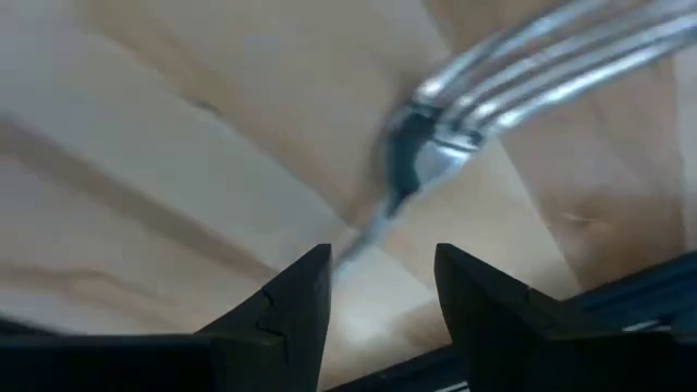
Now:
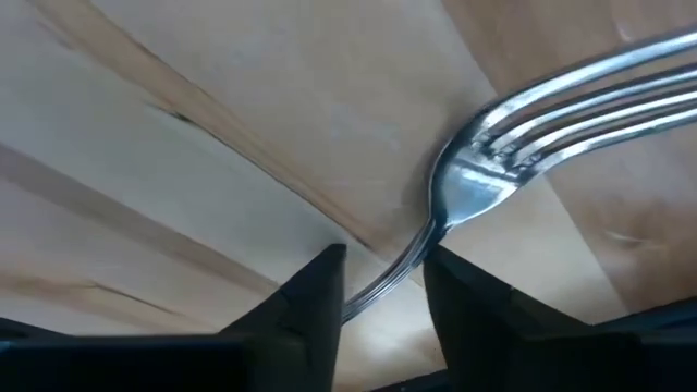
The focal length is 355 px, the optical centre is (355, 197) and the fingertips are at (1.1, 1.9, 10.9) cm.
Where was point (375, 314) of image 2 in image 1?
[355, 296]
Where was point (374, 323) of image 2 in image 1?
[353, 306]
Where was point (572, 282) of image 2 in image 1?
[533, 260]
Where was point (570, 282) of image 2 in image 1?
[531, 259]
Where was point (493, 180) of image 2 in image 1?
[445, 148]
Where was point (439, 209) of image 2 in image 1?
[397, 179]
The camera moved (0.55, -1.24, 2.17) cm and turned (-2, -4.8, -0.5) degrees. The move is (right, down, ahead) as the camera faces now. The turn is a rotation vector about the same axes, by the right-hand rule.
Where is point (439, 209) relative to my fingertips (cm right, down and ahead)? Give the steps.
Match in image 1: (397, 179)
Lens distortion: small
Corrected for the turn = (397, 179) rotated by (2, 4.8, 0.5) degrees = (428, 167)
Parallax in y = 167 − 209 = -42 px
Pixels from centre = 167 − 197 = -30 px
Depth = (focal length × move down − pixels from centre × move ahead) ÷ parallax = (355 × (-1.24) − (-30) × 2.17) ÷ (-42) = (-440.2 − (-65.1)) ÷ (-42) = -375.1 ÷ (-42) = 8.9 cm
Right of the camera = (x − centre x) × depth ÷ focal length = (439 − 355) × 8.9 ÷ 355 = 2.1 cm
Down from the camera = (y − centre y) × depth ÷ focal length = (209 − 197) × 8.9 ÷ 355 = 0.3 cm
Offset = (right, down, depth) − fingertips = (2.1, 0.3, 8.9) − (1.1, 1.9, 10.9) = (1.0, -1.6, -2.0) cm
Between the fingers? no
